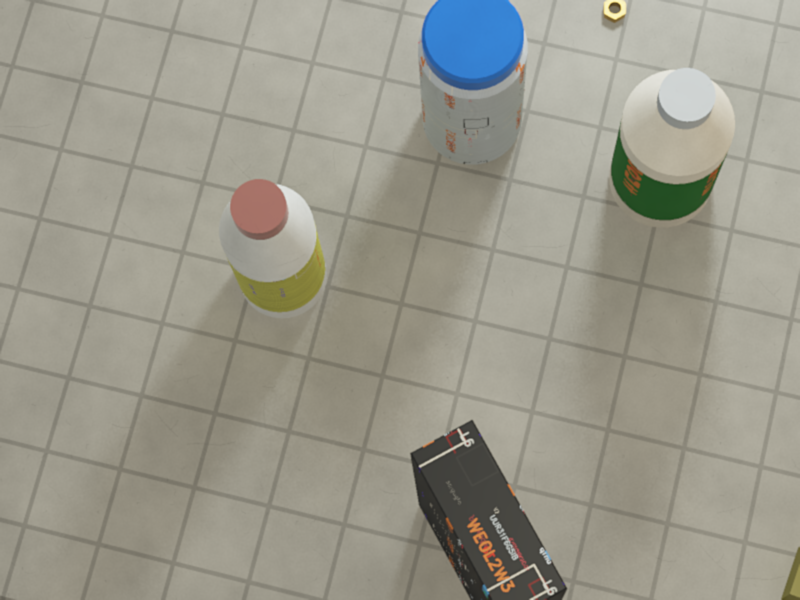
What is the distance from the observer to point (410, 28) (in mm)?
1185

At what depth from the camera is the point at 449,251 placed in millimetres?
1149

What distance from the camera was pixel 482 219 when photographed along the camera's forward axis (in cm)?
115.3

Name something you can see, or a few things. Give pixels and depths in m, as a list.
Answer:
- jar [472, 78]: 1.028 m
- bottle [670, 147]: 1.039 m

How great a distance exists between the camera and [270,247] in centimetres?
103.0

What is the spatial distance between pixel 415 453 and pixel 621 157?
24.5cm

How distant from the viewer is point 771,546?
1099 mm

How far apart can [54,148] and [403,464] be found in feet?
0.952

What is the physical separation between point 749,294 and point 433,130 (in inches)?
8.30

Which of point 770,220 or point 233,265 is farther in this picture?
point 770,220

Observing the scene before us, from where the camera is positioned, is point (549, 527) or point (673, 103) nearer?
point (673, 103)

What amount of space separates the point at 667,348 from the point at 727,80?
6.79 inches

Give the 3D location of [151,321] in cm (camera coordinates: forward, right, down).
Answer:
(114.5, -14.8, 1.3)

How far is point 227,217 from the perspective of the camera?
3.422 feet

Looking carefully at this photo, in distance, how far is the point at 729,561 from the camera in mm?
1098

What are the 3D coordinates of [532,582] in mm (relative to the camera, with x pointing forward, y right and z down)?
(921, 64, 136)

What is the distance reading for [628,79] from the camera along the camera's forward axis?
117.2cm

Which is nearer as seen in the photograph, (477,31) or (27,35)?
(477,31)
